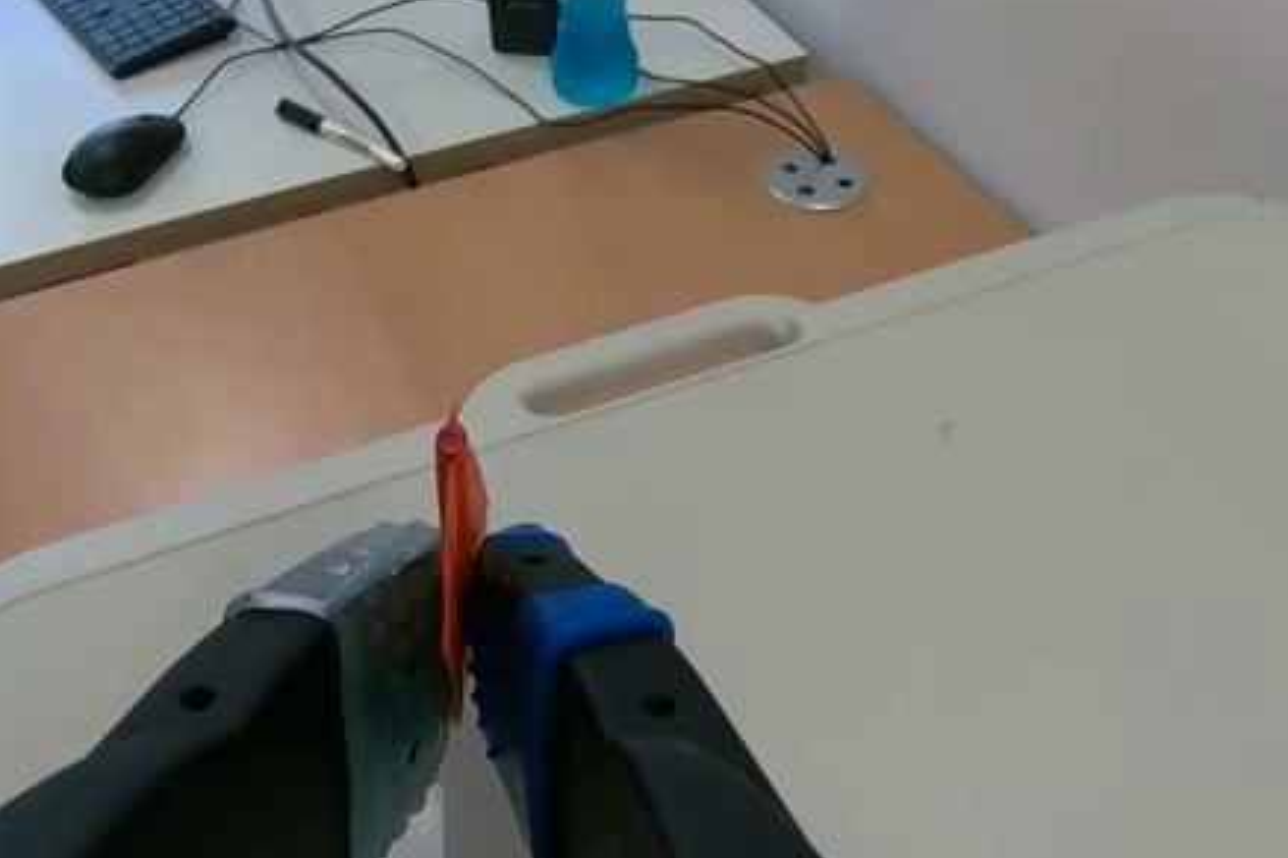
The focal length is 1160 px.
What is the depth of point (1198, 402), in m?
0.375
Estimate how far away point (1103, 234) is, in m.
0.429
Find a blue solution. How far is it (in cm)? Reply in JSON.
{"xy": [593, 66], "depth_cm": 88.0}
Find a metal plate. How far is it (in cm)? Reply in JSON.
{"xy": [809, 184], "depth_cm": 82.7}
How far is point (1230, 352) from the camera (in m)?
0.389
